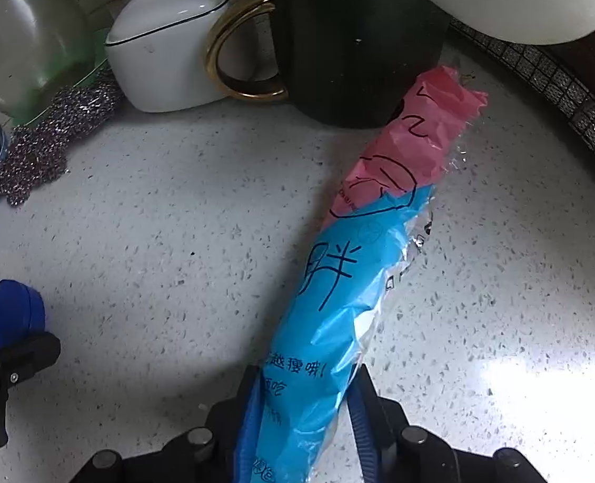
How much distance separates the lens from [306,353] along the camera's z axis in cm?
10.6

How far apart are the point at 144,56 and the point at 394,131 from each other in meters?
0.15

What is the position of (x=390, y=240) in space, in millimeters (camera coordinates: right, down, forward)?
(36, -1, 122)

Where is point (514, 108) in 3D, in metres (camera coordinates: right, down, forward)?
(0.164, -0.111, 0.194)

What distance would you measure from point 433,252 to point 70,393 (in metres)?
0.21

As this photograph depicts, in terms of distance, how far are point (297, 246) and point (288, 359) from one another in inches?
2.37

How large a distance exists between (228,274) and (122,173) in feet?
0.35

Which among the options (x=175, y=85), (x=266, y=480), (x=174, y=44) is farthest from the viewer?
(x=175, y=85)

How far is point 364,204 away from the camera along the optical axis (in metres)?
0.13

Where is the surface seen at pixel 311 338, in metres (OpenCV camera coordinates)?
(0.005, 0.033, 0.108)

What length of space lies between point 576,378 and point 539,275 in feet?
0.21

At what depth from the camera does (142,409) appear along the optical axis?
0.12 m

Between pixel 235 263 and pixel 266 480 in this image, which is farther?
pixel 235 263

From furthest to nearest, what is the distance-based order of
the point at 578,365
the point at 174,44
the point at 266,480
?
the point at 174,44 > the point at 578,365 > the point at 266,480

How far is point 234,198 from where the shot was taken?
0.17 meters

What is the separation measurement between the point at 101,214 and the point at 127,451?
0.14 metres

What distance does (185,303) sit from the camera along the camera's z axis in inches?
5.73

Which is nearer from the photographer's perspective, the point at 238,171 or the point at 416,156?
the point at 416,156

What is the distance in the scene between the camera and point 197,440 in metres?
0.07

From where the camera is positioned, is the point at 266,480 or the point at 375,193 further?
the point at 375,193

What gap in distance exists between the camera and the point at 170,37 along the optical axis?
148 millimetres

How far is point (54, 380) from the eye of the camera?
132 millimetres

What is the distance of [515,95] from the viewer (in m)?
0.20
